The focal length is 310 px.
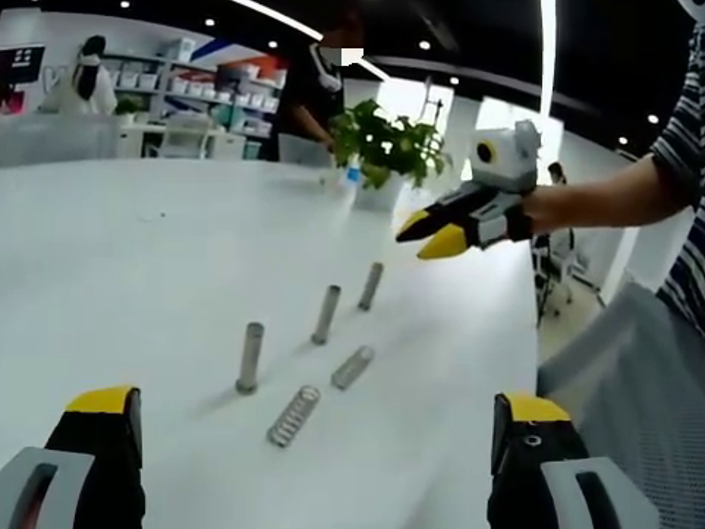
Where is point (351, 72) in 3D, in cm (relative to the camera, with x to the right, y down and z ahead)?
(4.0, -356.1, 499.8)

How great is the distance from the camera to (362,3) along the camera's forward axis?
2.979m

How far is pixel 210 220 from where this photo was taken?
488 mm

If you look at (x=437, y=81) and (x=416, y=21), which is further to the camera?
(x=437, y=81)

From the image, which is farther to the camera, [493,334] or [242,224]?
[242,224]

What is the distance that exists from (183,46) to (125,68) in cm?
98.7

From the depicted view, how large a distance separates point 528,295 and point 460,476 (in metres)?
0.504

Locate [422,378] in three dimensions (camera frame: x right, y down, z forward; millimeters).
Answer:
(67, 107, 273)

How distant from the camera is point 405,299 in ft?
1.364

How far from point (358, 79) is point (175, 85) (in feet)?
10.675

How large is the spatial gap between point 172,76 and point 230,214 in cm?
463.0

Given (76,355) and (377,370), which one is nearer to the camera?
(76,355)

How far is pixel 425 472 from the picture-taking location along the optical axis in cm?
17.7

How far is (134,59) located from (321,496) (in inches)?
201.61

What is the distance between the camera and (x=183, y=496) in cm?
11.4

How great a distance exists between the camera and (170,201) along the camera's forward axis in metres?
0.530

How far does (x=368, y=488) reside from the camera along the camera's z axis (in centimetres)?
15.7

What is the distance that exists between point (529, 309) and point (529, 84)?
4.706 metres

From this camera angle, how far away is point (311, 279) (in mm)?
399

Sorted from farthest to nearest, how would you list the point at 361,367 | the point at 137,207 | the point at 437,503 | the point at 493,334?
the point at 137,207, the point at 493,334, the point at 361,367, the point at 437,503

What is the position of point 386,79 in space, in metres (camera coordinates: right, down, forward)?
(0.680, -3.341, 4.927)

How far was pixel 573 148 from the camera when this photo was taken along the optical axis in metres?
3.675

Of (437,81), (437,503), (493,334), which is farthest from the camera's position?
(437,81)
